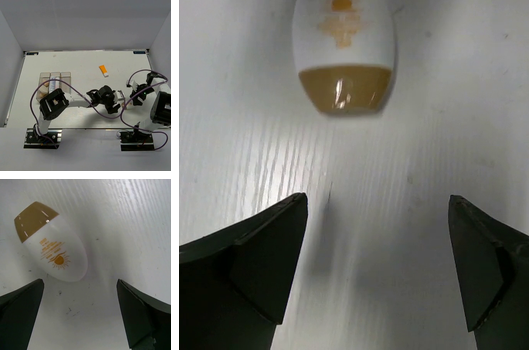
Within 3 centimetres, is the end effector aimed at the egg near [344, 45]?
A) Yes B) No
B
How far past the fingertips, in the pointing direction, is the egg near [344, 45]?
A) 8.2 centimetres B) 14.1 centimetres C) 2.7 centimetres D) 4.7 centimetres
A
